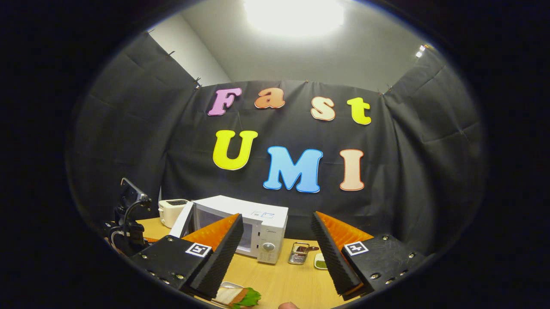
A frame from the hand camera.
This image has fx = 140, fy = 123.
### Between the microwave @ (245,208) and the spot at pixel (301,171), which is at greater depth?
the spot at pixel (301,171)

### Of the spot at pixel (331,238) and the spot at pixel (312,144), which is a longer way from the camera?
the spot at pixel (312,144)

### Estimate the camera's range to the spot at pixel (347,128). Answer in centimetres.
85.8 cm

